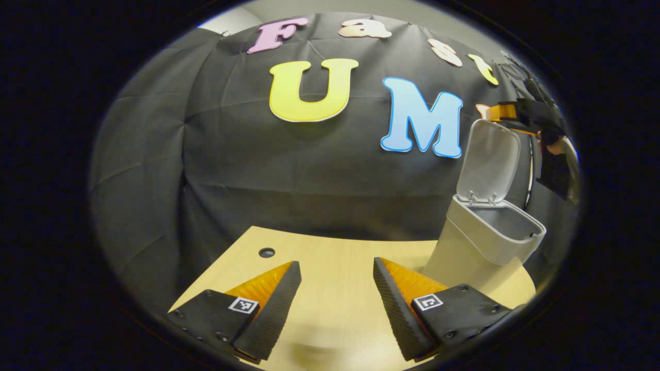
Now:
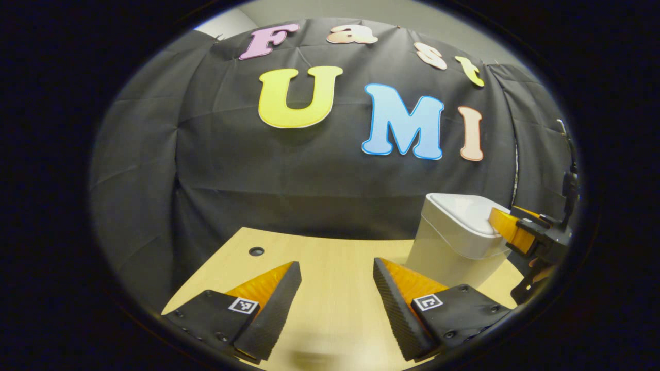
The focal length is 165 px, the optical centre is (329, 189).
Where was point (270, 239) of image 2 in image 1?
[282, 240]
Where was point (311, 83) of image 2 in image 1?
[325, 75]
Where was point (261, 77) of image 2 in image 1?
[271, 70]
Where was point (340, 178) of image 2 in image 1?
[357, 176]
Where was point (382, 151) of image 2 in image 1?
[401, 147]
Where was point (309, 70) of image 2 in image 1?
[323, 62]
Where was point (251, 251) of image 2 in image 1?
[261, 252]
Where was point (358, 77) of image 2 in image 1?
[373, 70]
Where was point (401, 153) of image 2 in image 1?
[421, 150]
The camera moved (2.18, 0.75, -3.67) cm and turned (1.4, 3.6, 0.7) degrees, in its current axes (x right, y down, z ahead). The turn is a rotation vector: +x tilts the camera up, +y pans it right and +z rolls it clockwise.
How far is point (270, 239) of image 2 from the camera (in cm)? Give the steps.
Same point in image 1: (282, 240)
Lens distortion: too large to triangulate
Depth by eye: about 57.0 cm
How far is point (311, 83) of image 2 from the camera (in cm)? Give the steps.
Same point in image 1: (325, 75)
Lens distortion: too large to triangulate
Depth by eye: about 53.6 cm
